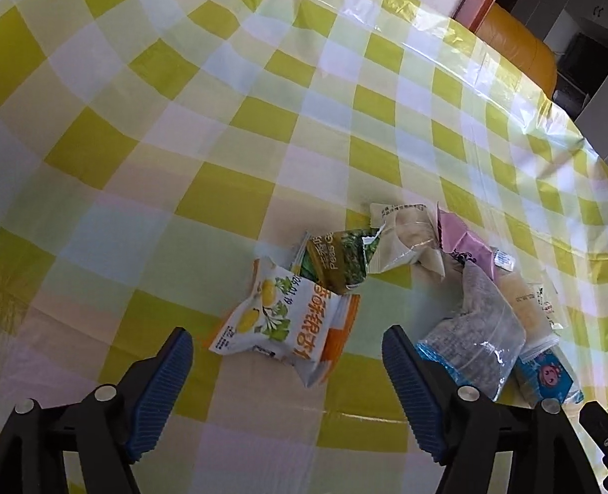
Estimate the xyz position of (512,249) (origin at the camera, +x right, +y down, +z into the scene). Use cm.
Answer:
(24.3, 0.2, 30.1)

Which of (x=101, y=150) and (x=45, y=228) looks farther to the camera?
(x=101, y=150)

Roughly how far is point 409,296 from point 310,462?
0.128 meters

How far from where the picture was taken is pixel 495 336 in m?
0.166

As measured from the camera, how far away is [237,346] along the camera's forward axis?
13.3cm

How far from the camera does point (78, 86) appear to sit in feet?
0.538

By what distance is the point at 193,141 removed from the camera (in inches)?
8.73

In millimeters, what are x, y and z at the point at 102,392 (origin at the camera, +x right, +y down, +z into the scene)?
(-56, 41, 66)

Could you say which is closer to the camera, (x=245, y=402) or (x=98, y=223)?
(x=245, y=402)

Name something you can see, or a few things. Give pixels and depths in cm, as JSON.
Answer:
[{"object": "pink packet", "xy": [462, 245], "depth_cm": 20.7}, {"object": "pale bun packet", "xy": [402, 240], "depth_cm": 20.1}, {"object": "small green pea packet", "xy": [340, 259], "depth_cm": 16.3}, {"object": "white-and-orange packet", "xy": [288, 328], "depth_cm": 13.3}]

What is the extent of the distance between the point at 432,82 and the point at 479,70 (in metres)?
0.113

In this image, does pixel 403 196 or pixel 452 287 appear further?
pixel 403 196

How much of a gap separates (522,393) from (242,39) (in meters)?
0.451

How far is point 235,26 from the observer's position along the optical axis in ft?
0.952

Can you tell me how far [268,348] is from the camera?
13.6 centimetres

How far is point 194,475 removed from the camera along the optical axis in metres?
0.106

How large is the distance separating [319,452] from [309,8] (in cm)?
48.4

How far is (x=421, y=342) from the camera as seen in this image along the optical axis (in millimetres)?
178
